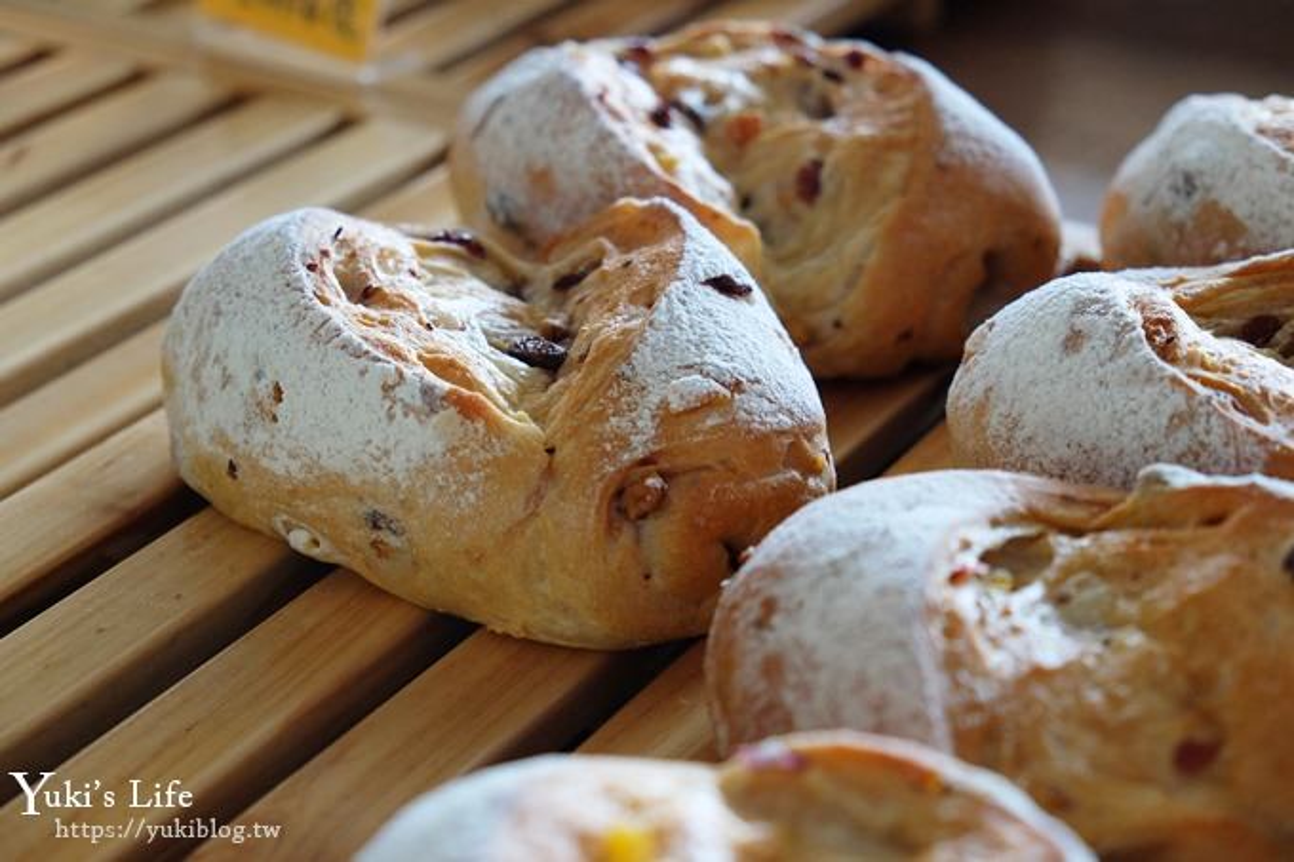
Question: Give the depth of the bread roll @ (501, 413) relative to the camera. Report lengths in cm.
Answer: 46.7 cm

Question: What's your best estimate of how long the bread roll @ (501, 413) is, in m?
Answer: 0.120 m

